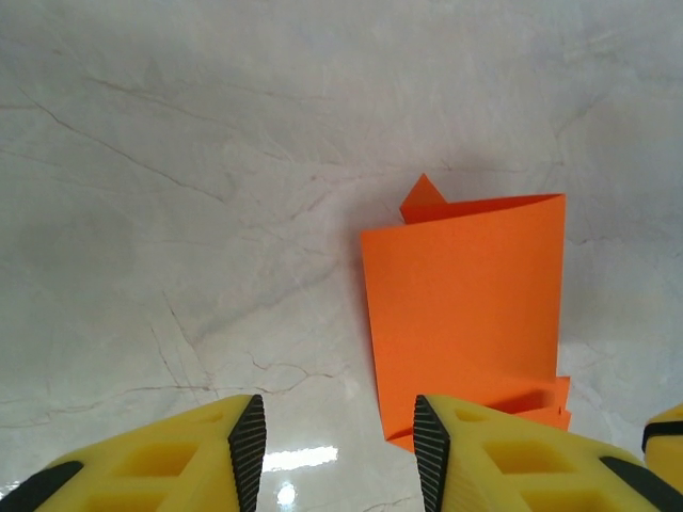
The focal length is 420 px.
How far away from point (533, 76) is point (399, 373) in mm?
186

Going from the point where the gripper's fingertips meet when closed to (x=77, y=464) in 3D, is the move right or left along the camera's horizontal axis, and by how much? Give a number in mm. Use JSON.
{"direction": "left", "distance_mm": 39}

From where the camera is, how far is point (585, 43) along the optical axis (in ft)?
0.87

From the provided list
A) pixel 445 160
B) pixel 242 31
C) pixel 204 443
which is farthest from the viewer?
pixel 445 160

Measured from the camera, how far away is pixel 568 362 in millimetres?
264

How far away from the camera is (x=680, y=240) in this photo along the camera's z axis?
1.126 feet

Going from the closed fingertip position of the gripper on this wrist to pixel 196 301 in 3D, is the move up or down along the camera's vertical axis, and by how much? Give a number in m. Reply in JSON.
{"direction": "up", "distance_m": 0.020}

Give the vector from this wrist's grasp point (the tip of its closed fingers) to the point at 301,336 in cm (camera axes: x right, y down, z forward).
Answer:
(-1.4, -0.4, 7.5)

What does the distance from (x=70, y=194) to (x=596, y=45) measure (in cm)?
31.4

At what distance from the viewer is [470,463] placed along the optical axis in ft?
0.20

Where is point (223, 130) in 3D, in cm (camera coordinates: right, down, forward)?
(-4.0, -4.5, 15.0)

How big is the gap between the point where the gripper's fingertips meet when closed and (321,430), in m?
0.09

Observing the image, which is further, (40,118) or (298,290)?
(298,290)

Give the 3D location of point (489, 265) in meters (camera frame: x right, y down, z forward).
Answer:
(0.065, 0.003, 0.177)

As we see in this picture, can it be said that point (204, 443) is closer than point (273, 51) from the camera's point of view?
Yes

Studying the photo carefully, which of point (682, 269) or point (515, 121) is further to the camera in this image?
point (682, 269)

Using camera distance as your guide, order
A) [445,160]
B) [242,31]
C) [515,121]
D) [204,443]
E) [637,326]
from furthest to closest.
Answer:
1. [637,326]
2. [515,121]
3. [445,160]
4. [242,31]
5. [204,443]

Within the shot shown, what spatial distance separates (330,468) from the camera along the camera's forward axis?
17.6cm

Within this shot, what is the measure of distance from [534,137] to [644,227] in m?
0.14

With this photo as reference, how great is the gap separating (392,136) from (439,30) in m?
0.06

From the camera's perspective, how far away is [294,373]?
0.545 feet

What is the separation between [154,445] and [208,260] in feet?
0.28

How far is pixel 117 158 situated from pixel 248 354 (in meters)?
0.08

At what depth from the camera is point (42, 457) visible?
0.408 feet

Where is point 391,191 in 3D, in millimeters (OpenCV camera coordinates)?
(25, -30, 189)

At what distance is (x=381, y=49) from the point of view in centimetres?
18.4

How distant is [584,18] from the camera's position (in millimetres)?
264
